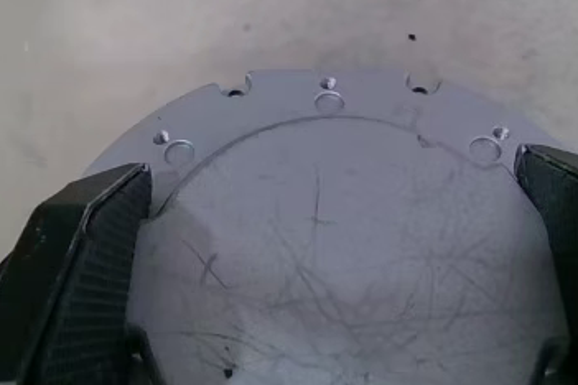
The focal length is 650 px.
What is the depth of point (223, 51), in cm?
17.3
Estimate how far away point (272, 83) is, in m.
0.118
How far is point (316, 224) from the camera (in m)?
0.096
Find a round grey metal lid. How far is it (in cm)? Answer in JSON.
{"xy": [344, 308], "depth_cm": 8.8}
